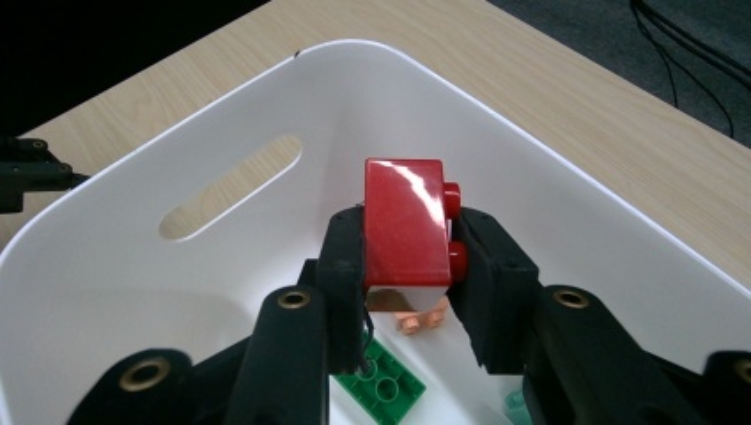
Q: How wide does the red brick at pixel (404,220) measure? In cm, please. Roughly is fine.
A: 2 cm
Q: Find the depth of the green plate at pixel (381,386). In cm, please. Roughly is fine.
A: 22 cm
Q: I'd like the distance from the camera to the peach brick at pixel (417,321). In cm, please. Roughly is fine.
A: 24 cm
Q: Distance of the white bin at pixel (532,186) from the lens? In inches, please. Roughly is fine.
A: 6 in
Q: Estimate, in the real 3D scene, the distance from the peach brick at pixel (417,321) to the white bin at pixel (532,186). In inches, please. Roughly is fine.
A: 5 in
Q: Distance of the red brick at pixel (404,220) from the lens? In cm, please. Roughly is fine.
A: 9 cm
